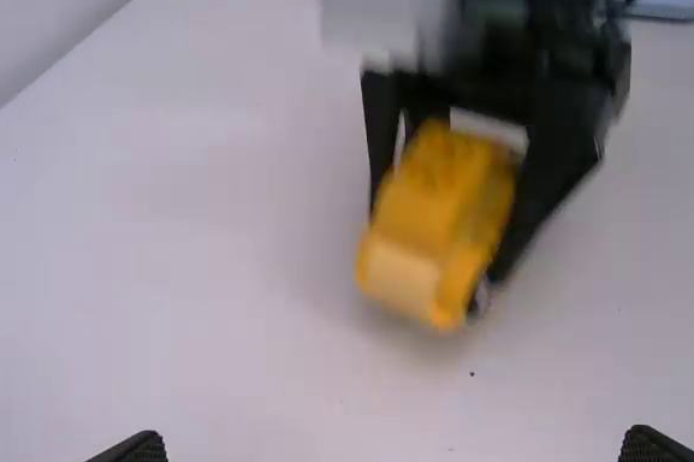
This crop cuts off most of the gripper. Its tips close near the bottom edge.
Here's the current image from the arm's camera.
**Please say distance from gripper finger tip until the taxi at pixel (432, 213). A rough figure will do.**
4 inches

